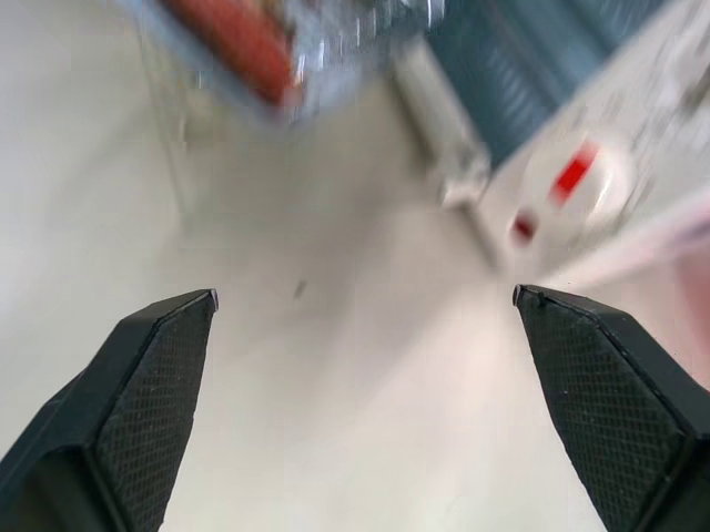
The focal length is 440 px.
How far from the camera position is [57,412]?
5.8cm

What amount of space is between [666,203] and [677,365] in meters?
0.128

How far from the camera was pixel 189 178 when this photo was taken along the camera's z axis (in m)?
0.219

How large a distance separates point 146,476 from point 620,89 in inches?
8.02

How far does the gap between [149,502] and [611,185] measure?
189 mm

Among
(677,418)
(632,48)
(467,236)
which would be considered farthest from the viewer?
(467,236)

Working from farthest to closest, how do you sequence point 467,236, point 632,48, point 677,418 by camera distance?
point 467,236 → point 632,48 → point 677,418

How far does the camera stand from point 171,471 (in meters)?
0.075

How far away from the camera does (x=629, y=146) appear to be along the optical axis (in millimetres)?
172

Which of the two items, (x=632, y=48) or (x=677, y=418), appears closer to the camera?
(x=677, y=418)

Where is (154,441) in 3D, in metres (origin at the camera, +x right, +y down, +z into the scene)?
(-0.031, 0.028, 0.069)

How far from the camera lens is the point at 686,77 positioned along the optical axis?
0.154m

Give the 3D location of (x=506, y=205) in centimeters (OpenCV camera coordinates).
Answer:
(8.2, -3.1, 22.8)

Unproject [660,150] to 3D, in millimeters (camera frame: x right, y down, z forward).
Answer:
(117, -44, 163)

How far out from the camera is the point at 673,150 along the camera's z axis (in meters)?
0.160

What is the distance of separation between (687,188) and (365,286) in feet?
0.451

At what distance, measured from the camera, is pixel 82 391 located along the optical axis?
0.200 feet

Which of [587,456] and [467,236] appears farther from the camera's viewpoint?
[467,236]

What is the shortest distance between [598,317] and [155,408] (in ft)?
0.249

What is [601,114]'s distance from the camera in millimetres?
181

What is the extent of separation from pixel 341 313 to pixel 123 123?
5.91 inches

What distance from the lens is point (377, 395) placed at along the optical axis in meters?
0.195

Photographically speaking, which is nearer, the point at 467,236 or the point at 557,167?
the point at 557,167
